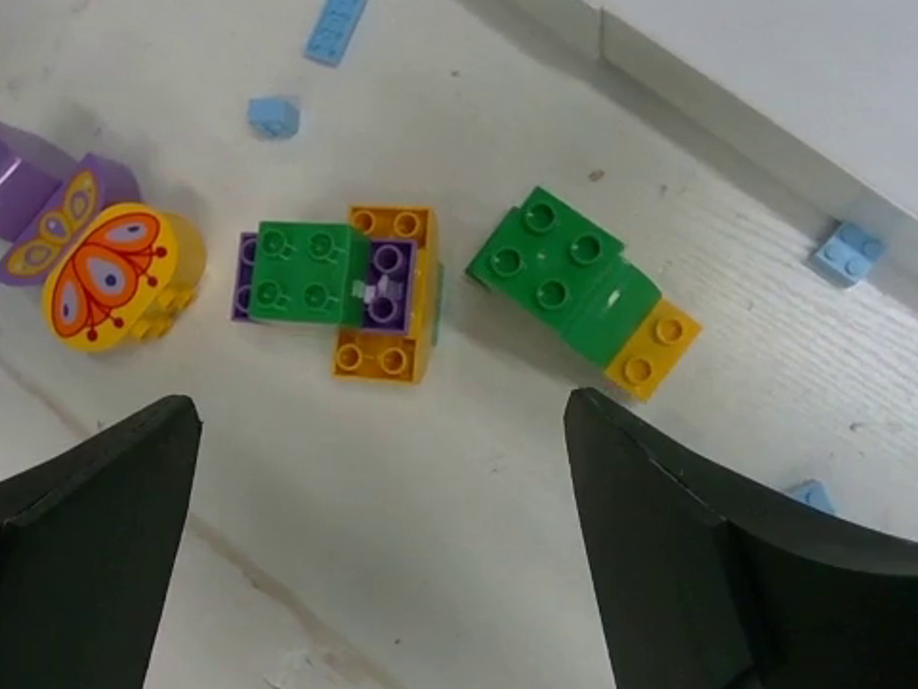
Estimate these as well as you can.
Input: Sweeping a vertical line from the image's left edge toward its right, would it reach the yellow brick at (667, 333) before the green brick at (312, 266)?
1: yes
2: no
Output: 2
Input: Turn the picture a quarter turn counterclockwise: would the yellow brick at (667, 333) be above or below the green brick at (312, 266)?
1: below
2: above
Output: 2
